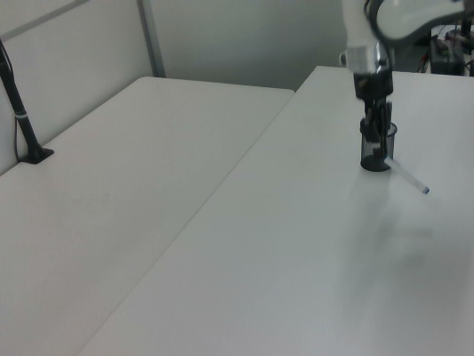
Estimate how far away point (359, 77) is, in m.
1.038
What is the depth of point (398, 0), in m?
0.857
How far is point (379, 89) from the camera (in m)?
1.033
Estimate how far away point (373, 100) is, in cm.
104.2
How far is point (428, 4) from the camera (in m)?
0.849
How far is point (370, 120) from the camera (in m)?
1.039
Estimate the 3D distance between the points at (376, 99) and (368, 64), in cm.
6.9
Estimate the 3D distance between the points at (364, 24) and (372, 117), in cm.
17.4
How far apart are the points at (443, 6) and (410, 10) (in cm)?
5.0
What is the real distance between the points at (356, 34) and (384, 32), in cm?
11.9
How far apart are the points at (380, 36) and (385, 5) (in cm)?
5.3
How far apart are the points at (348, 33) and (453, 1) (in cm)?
22.7
